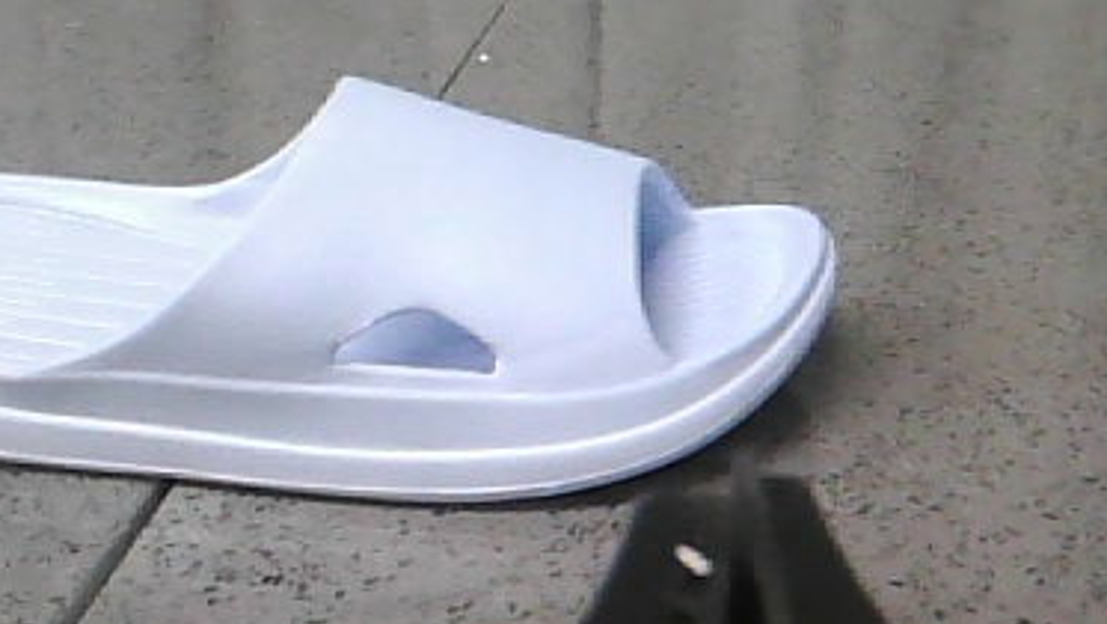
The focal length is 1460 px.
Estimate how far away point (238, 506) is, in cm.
28.6
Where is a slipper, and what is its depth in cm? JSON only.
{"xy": [324, 313], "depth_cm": 28.2}
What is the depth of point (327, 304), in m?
0.28
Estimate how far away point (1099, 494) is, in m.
0.30
